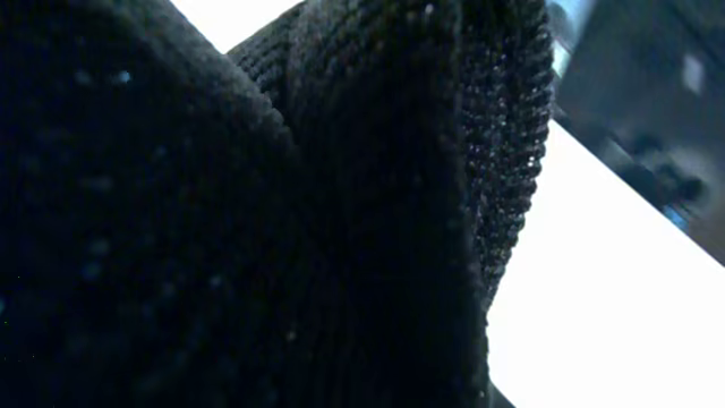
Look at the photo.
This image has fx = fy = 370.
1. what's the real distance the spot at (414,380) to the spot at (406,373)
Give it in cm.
0.2
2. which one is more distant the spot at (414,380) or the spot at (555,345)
spot at (555,345)
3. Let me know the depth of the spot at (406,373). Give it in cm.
6.4
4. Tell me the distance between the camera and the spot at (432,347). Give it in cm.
6.3
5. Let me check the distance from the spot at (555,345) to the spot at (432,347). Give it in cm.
46.8
